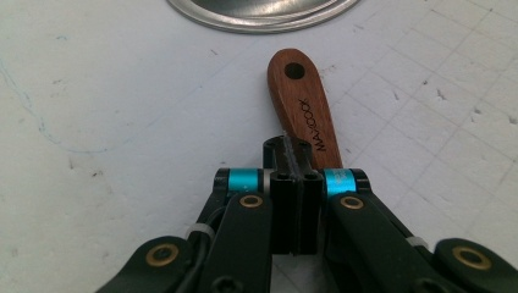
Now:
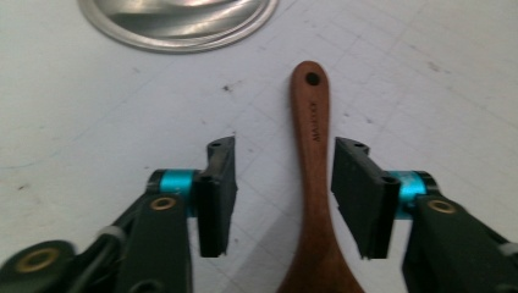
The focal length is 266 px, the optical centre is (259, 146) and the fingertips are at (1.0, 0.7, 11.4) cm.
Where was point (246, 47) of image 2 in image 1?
[339, 25]
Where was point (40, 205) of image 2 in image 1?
[112, 196]
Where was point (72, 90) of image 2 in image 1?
[148, 73]
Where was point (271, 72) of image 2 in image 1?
[372, 55]
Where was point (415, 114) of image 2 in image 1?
out of view
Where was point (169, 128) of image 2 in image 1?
[249, 118]
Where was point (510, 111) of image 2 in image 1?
out of view
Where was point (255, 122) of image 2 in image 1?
[353, 116]
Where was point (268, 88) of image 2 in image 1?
[368, 74]
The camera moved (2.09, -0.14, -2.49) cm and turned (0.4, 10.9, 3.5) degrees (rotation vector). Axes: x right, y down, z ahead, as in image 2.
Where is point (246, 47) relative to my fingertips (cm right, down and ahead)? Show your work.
Match in image 1: (339, 25)
Lens distortion: small
Corrected for the turn = (339, 25) rotated by (-0.4, -10.9, -3.5) degrees = (279, 28)
Shift in x = 279 - 246 = 33 px
Pixels from centre = 279 - 259 = 20 px
Depth = (focal length * move right - pixels from centre * move ahead) / shift = (266 * 2.09 - 20 * (-2.49)) / 33 = (555.94 - (-49.8)) / 33 = 605.74 / 33 = 18.4 cm
Right of the camera = (x - centre x) * depth / focal length = (246 - 259) * 18.4 / 266 = -0.9 cm
Down from the camera = (y - centre y) * depth / focal length = (47 - 146) * 18.4 / 266 = -6.8 cm
Offset = (right, down, depth) - fingertips = (-0.9, -6.8, 18.4) - (1.0, 0.7, 11.4) = (-1.9, -7.5, 7.0) cm
Is that point where the fingertips would close? no
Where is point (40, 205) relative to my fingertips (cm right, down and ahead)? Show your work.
Match in image 1: (112, 196)
Lens distortion: small
Corrected for the turn = (112, 196) rotated by (-0.4, -10.9, -3.5) degrees = (41, 217)
Shift in y = 217 - 205 = 12 px
Pixels from centre = 217 - 146 = 71 px
Depth = (focal length * move down - pixels from centre * move ahead) / shift = (266 * (-0.14) - 71 * (-2.49)) / 12 = (-37.24 - (-176.79)) / 12 = 139.55 / 12 = 11.6 cm
Right of the camera = (x - centre x) * depth / focal length = (40 - 259) * 11.6 / 266 = -9.6 cm
Down from the camera = (y - centre y) * depth / focal length = (205 - 146) * 11.6 / 266 = 2.6 cm
Offset = (right, down, depth) - fingertips = (-9.6, 2.6, 11.6) - (1.0, 0.7, 11.4) = (-10.6, 1.9, 0.2) cm
Is that point where the fingertips would close? no
